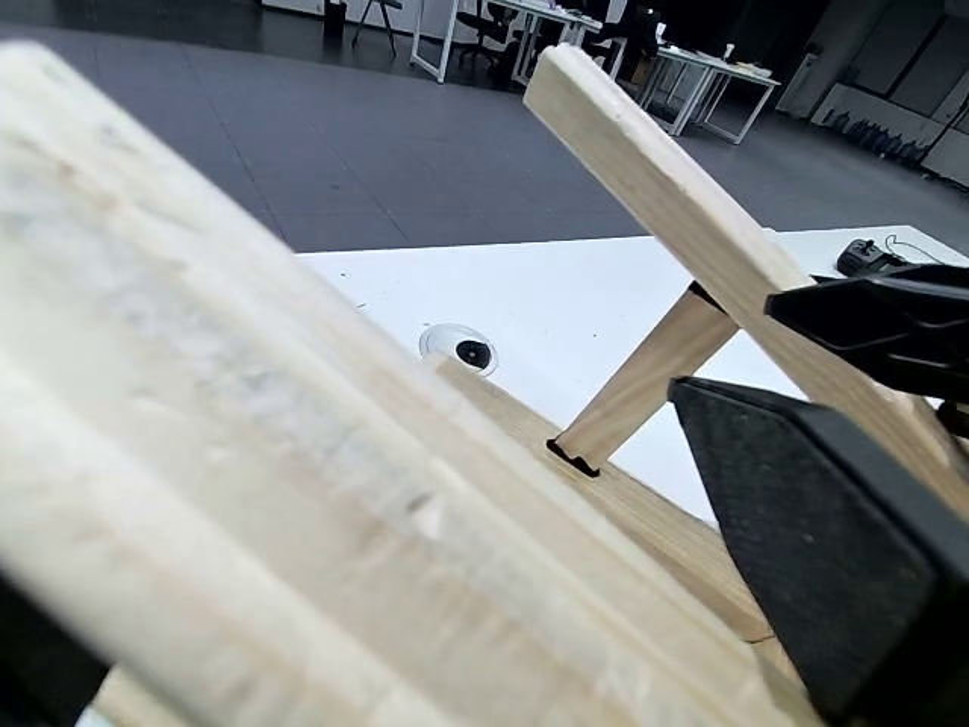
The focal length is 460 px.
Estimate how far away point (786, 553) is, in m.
0.071
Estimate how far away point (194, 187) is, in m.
0.079
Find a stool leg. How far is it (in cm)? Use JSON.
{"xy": [694, 329], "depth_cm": 20.5}
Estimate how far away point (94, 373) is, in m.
0.055
